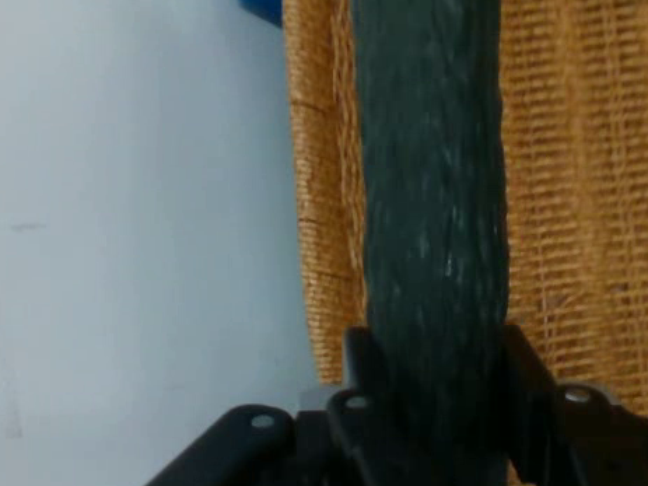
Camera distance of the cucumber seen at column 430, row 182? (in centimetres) Its depth is about 17.2 centimetres.
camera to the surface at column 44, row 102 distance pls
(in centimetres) Roughly 42.7 centimetres.
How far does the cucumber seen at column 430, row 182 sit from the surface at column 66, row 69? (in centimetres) Roughly 32.1 centimetres.
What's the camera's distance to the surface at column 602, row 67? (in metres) Roughly 0.334 metres from the viewpoint.
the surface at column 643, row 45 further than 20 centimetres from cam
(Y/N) Y.
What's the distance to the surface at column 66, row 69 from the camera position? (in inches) 17.4 inches from the camera.
